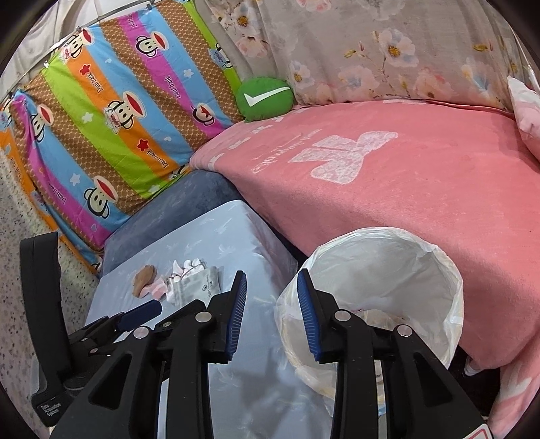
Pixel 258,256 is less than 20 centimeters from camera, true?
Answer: No.
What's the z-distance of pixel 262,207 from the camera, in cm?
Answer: 65.8 centimeters.
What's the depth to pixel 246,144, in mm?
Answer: 828 millimeters.
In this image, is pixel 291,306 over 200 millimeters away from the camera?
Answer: Yes.
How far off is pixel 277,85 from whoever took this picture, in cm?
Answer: 104.6 centimeters.
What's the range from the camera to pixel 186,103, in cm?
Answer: 93.3 centimeters.
